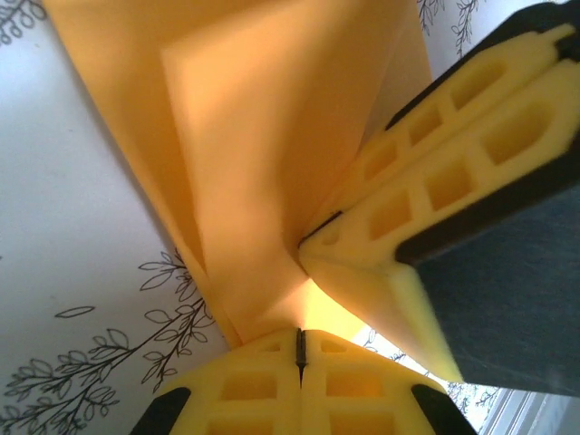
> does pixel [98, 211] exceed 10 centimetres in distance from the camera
nope
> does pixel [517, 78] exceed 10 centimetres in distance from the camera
nope
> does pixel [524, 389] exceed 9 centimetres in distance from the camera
nope
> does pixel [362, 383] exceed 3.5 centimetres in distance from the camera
yep
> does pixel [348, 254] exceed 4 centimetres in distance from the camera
yep
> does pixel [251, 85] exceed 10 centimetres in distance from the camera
nope
